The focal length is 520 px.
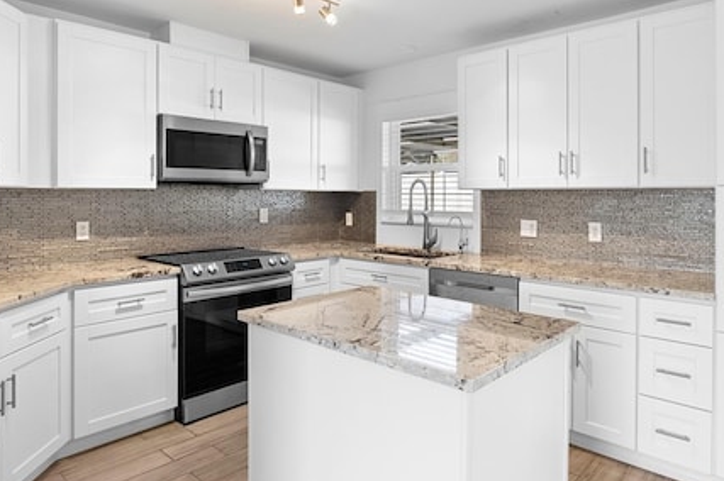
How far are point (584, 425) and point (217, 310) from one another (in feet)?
7.29

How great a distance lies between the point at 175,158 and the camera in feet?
11.1

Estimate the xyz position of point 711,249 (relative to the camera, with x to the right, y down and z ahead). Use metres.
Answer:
(1.98, 0.05, 2.86)

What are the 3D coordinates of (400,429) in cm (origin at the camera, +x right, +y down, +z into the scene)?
(11, 53, 150)

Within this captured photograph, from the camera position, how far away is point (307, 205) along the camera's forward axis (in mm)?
4820

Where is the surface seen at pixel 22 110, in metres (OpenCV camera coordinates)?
(-1.78, -0.69, 2.78)

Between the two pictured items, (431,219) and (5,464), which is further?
(431,219)

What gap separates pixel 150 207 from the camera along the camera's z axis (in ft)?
12.3

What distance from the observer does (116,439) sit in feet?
10.1

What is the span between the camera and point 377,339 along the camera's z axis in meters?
1.60

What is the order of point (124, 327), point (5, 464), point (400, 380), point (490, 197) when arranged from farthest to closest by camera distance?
point (490, 197), point (124, 327), point (5, 464), point (400, 380)

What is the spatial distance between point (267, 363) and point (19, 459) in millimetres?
1417

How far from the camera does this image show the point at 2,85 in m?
2.60

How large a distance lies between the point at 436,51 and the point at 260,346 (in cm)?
296

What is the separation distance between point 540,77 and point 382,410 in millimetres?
2461

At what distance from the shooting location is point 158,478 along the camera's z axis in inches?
105

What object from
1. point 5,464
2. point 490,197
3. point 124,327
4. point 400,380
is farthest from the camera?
point 490,197

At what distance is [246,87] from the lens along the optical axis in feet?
12.3

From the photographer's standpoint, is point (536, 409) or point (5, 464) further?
point (5, 464)

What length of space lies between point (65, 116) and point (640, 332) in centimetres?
330

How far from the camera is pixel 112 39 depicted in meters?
3.08

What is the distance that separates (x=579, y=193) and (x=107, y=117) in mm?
3009

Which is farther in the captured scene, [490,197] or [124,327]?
[490,197]
